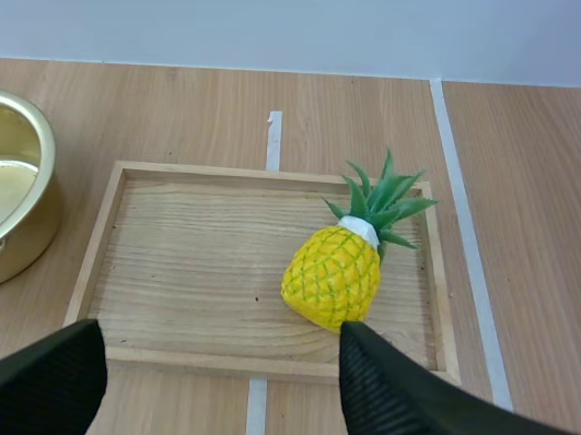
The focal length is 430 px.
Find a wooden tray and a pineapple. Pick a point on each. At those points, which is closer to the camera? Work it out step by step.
Wooden tray: at (195, 243), depth ~ 33.1 cm
Pineapple: at (330, 280), depth ~ 25.6 cm
Depths: 25.6 < 33.1
Closer to the camera: pineapple
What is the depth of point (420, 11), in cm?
37.9
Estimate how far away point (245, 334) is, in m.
0.296
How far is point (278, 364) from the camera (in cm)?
27.1
